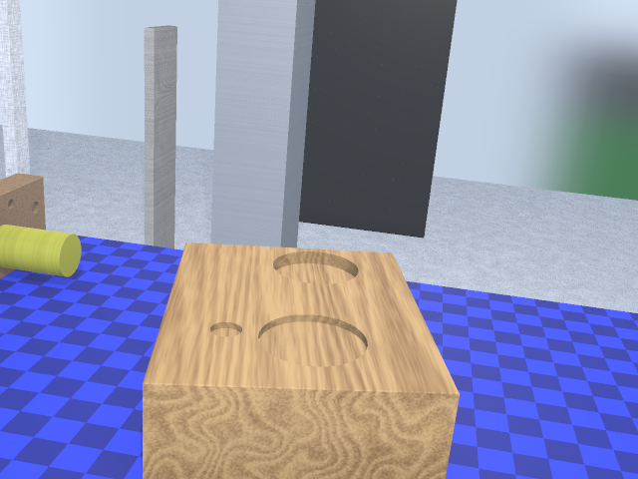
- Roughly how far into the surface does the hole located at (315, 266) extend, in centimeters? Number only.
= 0.8
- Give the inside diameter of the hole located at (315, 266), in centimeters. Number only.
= 5.2
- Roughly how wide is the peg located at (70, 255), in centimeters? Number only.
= 3.0
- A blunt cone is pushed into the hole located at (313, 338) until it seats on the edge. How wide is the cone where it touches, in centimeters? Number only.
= 5.2
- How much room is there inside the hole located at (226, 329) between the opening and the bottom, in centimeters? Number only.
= 0.3
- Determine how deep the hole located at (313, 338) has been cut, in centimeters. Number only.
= 0.4
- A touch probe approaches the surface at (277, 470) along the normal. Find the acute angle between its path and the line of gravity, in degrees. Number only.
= 90
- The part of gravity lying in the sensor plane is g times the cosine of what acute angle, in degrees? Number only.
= 19
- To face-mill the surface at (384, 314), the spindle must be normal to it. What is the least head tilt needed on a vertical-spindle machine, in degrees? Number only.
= 0
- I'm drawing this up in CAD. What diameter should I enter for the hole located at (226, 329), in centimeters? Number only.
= 1.5
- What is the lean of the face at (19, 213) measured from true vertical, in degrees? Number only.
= 0
